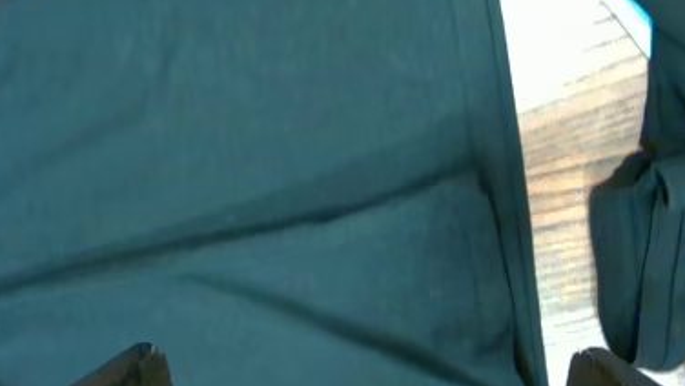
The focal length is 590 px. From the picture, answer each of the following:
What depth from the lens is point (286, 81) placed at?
329mm

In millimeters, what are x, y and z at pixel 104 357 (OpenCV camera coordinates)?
(-152, 105, 391)

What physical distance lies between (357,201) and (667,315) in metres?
0.169

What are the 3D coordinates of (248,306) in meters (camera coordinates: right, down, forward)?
(-0.056, 0.068, 0.361)

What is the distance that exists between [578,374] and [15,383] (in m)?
0.420

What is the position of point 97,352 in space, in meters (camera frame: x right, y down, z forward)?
(-0.157, 0.102, 0.391)

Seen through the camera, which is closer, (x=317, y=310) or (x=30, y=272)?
(x=317, y=310)

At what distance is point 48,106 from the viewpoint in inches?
14.48

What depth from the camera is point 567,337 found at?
12.58 inches

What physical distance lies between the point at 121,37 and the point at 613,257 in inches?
11.85

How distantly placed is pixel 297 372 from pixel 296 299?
0.046 m

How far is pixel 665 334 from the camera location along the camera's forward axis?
289 millimetres

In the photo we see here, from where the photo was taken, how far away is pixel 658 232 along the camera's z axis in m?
0.295

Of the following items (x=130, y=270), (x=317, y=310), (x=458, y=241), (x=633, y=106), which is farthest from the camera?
(x=130, y=270)

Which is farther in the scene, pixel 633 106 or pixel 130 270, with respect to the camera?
pixel 130 270

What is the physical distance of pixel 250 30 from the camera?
0.328 m

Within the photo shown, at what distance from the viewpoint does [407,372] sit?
13.56 inches

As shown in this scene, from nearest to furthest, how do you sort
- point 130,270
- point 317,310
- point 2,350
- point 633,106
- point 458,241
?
1. point 633,106
2. point 458,241
3. point 317,310
4. point 130,270
5. point 2,350

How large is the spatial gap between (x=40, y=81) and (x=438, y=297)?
0.894 ft

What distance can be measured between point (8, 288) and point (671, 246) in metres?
0.405

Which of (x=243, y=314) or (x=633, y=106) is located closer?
(x=633, y=106)

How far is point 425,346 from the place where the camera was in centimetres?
34.0

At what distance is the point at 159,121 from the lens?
35.2cm
